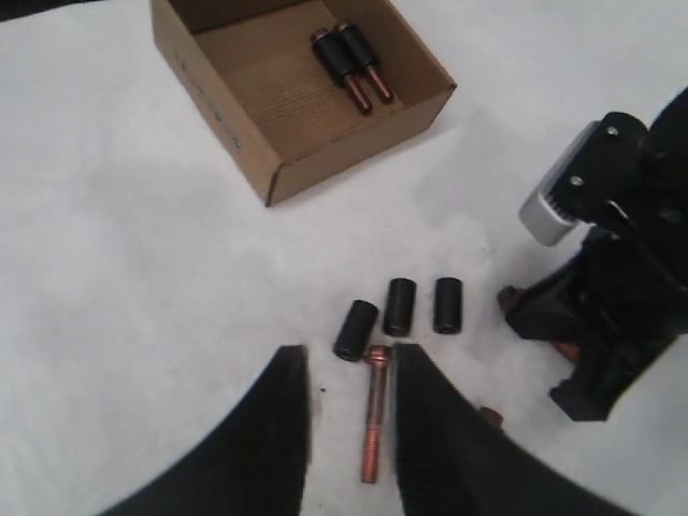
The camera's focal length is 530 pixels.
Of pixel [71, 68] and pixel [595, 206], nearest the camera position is pixel [595, 206].
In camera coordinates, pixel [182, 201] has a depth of 32.9 centimetres.
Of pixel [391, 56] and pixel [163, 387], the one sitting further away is pixel [391, 56].
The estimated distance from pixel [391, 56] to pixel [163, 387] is 27.8 centimetres.
